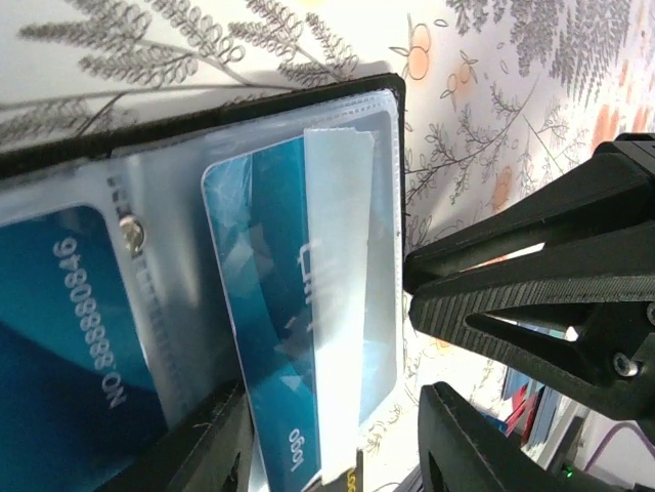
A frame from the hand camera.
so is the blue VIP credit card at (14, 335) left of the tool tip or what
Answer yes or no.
yes
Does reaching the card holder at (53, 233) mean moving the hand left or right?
left
